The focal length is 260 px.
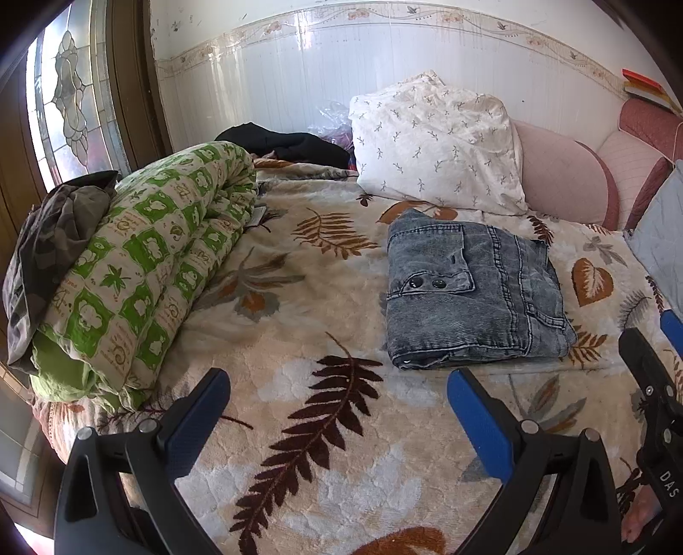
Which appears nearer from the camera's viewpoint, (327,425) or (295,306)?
(327,425)

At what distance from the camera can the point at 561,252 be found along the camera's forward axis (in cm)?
35.4

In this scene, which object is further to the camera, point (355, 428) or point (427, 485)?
point (355, 428)

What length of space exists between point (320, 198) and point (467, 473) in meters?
0.496

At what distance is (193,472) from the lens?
155mm

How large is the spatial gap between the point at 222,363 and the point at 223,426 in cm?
6.3

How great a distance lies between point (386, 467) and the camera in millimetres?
166

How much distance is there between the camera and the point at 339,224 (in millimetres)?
429

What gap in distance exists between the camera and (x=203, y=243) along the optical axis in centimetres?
31.5

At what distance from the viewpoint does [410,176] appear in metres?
0.454

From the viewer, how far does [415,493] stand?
0.148 metres

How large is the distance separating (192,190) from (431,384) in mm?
334

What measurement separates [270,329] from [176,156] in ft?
0.942

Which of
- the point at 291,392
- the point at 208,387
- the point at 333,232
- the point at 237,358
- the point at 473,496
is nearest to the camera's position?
the point at 208,387

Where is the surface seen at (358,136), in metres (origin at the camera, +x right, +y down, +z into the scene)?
(0.045, -0.331, 0.481)

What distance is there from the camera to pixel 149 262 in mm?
191

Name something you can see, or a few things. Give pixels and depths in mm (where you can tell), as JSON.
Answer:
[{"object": "pink bolster", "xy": [564, 179]}, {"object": "white sprig-print pillow", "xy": [434, 141], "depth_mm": 420}, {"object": "black garment", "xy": [285, 143], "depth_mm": 547}, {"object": "leaf-print blanket", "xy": [299, 325], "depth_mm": 271}, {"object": "rolled green-and-cream quilt", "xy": [145, 264], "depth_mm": 187}, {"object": "pants", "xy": [472, 294], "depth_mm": 225}]

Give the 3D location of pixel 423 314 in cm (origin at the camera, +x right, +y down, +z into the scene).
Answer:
(7.7, 1.9, 22.7)
